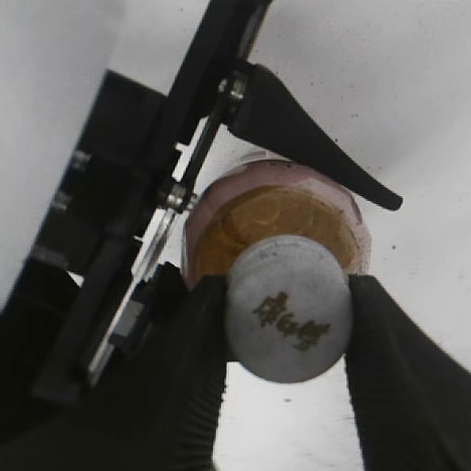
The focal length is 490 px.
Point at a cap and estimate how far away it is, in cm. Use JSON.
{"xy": [289, 321], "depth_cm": 10.6}
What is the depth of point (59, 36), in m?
0.081
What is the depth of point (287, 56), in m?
0.303
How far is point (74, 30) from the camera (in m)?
0.082
